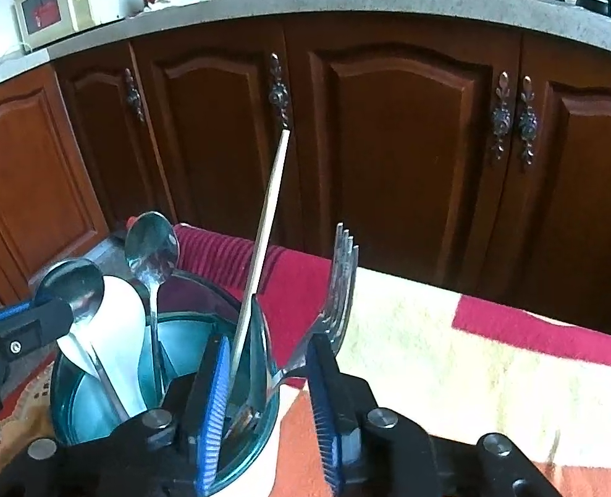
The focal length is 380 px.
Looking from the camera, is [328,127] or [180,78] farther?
[180,78]

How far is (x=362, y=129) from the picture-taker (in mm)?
657

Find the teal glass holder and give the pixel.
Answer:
[84,405]

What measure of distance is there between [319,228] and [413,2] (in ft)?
1.672

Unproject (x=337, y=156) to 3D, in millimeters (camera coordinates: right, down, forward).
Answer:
(63, -174, 714)

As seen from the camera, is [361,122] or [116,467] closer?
[116,467]

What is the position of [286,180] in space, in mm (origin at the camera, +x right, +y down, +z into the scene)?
(-38, -144, 803)

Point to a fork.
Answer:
[334, 300]

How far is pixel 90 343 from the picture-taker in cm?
17.8

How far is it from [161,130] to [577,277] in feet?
3.253

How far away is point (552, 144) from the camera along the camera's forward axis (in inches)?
20.06

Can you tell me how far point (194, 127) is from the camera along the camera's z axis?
81.9 cm

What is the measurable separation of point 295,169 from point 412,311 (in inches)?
20.96

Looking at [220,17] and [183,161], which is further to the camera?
[183,161]

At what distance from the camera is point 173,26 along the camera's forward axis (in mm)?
652

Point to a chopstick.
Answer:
(266,238)

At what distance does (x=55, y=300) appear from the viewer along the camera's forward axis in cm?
14.8

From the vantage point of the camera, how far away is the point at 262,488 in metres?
0.206

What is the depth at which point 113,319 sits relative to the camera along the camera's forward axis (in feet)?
0.609

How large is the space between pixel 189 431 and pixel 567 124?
25.42 inches
